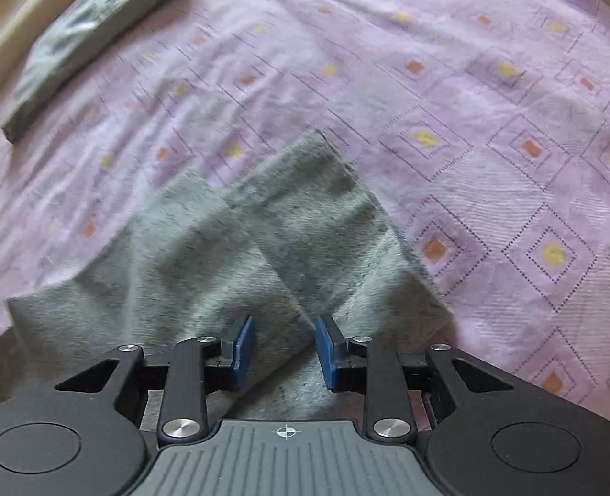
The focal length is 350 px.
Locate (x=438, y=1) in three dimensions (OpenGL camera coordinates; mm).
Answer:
(102, 183, -208)

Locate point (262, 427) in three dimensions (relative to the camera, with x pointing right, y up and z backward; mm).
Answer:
(-7, -33, -60)

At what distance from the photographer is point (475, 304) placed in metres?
0.142

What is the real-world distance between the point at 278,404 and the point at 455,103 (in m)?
0.177

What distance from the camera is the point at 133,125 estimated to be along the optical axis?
25.4 centimetres

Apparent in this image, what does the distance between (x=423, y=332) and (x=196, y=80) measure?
23.5cm

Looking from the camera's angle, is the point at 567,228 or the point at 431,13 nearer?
the point at 567,228

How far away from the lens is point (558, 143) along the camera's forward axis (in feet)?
0.495

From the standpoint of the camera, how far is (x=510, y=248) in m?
0.144

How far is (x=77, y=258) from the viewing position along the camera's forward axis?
0.229 meters

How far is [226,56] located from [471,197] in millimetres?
206

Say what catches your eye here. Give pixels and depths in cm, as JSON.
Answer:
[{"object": "dark folded garment", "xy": [98, 28], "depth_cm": 30.6}, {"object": "pink patterned bedspread", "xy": [457, 123], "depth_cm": 17.2}]

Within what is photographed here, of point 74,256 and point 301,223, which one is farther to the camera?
point 74,256

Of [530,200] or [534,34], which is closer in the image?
[530,200]

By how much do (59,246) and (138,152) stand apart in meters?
0.102

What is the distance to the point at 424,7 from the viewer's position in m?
0.209

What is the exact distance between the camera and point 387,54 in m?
0.202

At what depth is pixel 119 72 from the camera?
293 millimetres
